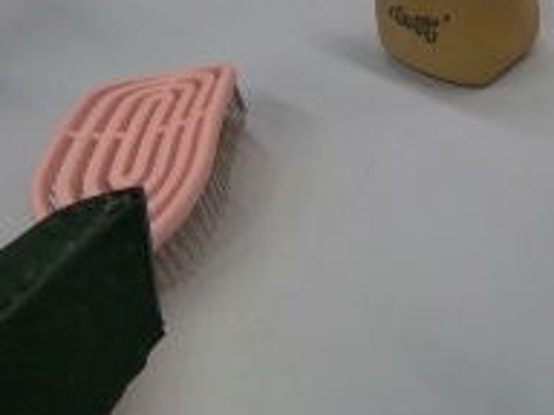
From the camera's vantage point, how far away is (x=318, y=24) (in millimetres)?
375

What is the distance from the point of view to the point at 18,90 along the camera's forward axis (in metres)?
0.386

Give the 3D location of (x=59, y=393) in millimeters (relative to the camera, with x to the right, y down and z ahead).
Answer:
(-23, 20, 77)

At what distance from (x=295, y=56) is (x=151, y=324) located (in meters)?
0.280

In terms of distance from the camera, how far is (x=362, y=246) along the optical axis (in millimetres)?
240

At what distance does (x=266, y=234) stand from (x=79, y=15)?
271 mm

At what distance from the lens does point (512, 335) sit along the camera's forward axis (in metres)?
0.196

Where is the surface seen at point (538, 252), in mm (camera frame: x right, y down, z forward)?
(95, 17, 216)

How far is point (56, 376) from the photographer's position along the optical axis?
76mm

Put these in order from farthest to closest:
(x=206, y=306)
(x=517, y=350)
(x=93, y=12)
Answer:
(x=93, y=12)
(x=206, y=306)
(x=517, y=350)

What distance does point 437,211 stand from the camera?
244 millimetres

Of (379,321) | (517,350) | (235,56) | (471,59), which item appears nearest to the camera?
(517,350)

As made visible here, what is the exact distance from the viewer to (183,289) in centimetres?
24.6

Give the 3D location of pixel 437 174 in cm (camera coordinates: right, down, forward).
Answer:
(6.8, -1.4, 25.9)

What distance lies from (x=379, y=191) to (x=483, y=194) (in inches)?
1.69

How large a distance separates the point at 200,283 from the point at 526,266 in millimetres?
120

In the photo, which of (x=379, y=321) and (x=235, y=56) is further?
(x=235, y=56)

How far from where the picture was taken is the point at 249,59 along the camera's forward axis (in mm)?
361

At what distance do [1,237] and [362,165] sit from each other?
155mm

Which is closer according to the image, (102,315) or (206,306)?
(102,315)

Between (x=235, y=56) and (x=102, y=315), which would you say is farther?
(x=235, y=56)

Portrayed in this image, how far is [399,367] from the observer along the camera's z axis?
7.86 inches

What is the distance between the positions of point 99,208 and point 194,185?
0.480ft
